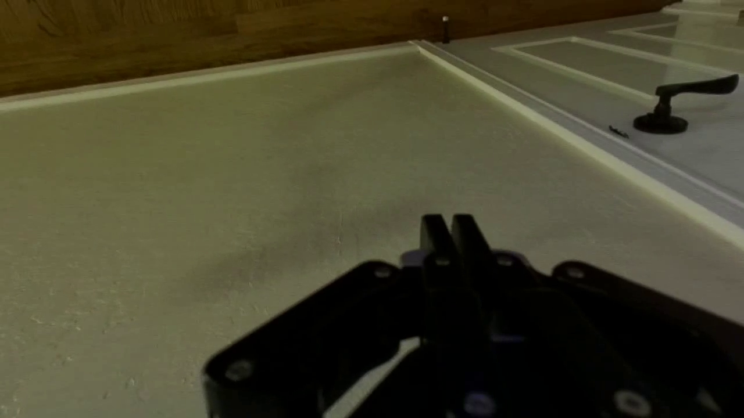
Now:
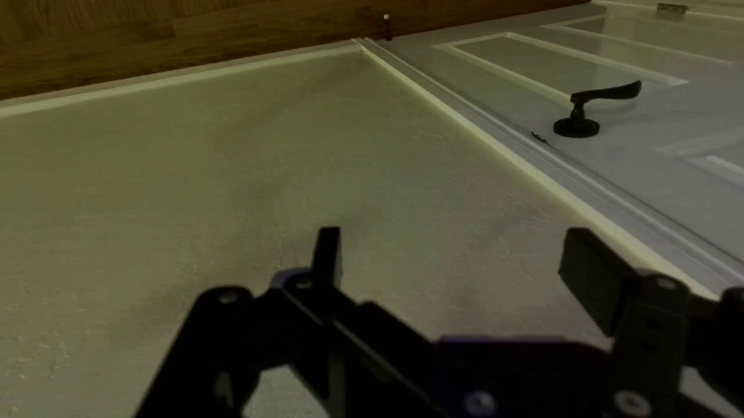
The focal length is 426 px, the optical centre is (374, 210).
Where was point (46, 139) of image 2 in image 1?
[112, 121]
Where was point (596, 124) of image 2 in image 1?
[684, 121]
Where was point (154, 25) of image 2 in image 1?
[218, 20]
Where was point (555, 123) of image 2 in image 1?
[636, 119]
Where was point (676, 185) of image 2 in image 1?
out of view
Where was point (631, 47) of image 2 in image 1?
[713, 51]
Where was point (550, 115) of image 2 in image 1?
[628, 111]
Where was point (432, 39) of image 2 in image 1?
[491, 43]
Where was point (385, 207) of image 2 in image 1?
[450, 191]
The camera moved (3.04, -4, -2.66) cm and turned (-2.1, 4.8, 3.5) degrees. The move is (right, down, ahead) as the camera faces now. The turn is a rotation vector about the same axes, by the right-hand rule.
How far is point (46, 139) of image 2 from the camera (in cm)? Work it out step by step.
Same point in image 1: (112, 121)
Lens distortion: small
With the camera's turn undone = (112, 121) rotated by (2.1, -4.8, -3.5) degrees = (52, 117)
Parallax in y = 117 - 139 = -22 px
Pixels from centre = 117 - 210 = -93 px
Depth = (focal length * move down - pixels from centre * move ahead) / parallax = (426 * (-4) - (-93) * (-2.66)) / (-22) = (-1704 - 247.38) / (-22) = -1951.38 / (-22) = 88.7 cm
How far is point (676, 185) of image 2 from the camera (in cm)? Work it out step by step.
Same point in image 1: out of view, so can't triangulate
Depth by eye: about 49.9 cm
